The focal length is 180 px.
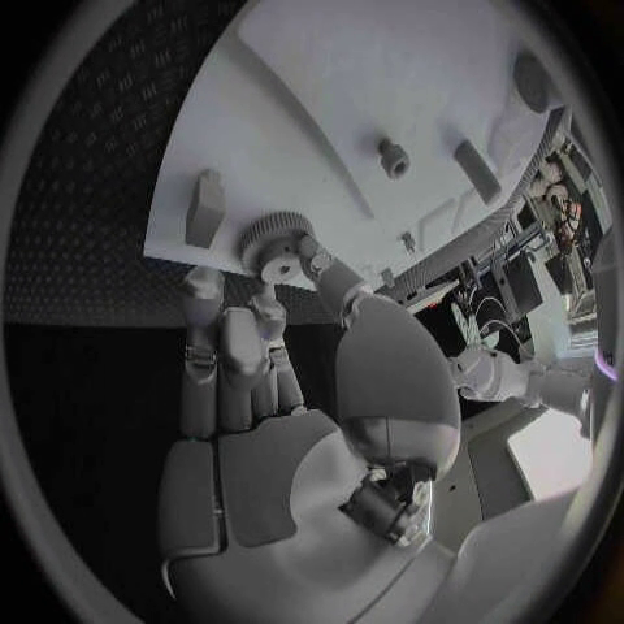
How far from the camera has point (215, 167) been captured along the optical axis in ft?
0.22

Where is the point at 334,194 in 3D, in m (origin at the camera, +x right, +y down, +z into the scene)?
(0.018, -0.064, 0.108)

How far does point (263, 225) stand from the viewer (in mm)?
106

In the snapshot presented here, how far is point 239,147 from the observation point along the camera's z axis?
6.4 centimetres

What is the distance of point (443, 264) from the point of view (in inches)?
17.33

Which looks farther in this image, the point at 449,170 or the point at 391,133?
the point at 449,170

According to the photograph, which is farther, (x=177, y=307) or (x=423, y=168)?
(x=177, y=307)

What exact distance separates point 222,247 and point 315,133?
0.09 m

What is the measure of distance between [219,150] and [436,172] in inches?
5.72

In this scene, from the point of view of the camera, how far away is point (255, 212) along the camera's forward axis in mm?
100

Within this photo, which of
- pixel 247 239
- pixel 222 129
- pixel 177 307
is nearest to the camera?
pixel 222 129

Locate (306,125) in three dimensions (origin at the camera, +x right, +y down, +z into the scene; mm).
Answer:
(-1, -70, 64)

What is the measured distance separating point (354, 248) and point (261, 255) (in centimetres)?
10.8

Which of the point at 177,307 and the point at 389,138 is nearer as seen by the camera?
the point at 389,138

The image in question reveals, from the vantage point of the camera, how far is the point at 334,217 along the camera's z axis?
0.425 ft

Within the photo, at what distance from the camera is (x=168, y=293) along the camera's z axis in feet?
0.42

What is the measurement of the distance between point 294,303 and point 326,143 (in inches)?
8.02

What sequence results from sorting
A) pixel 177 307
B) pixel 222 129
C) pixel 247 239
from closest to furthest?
pixel 222 129
pixel 247 239
pixel 177 307

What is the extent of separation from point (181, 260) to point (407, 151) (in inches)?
6.29

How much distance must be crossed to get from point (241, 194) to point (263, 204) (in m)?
0.02

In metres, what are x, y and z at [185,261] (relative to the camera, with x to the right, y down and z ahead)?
(-0.090, -0.029, 0.108)

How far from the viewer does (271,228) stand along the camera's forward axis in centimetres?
10.6

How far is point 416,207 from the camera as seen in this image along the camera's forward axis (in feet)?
0.48
